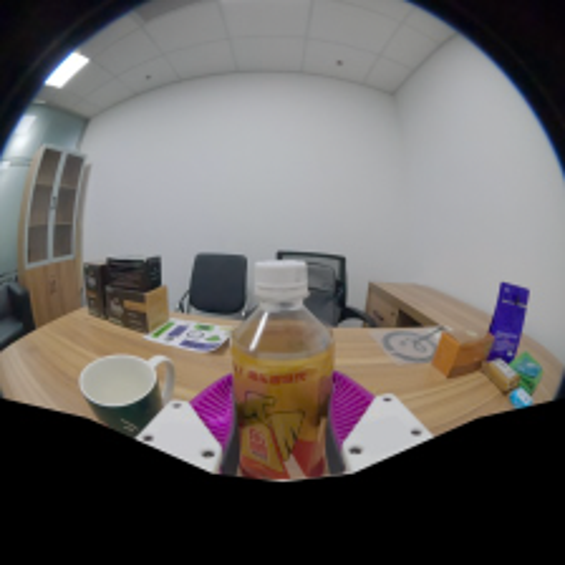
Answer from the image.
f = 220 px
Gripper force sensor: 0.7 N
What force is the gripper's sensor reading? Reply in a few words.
It reads 0.7 N.
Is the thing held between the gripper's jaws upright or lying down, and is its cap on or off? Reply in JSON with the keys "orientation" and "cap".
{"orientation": "upright", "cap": "on"}
Relative to the camera, is the bottle seen at (281, 379) nearer than pixel (351, 205)?
Yes
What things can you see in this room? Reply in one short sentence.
I can see a drink bottle, a mug, several boxes, some papers, a table, office chairs and a tall cabinet.
What is the distance between the camera and pixel (266, 142)?
155 centimetres
What depth would a depth sensor at the camera report for the mug seen at (122, 389)?
17 centimetres
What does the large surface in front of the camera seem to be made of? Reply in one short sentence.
It seems to be made of wood or a wood-look laminate.
Using depth, how far is the mug seen at (122, 389) from the bottle seen at (281, 379)?
20 centimetres
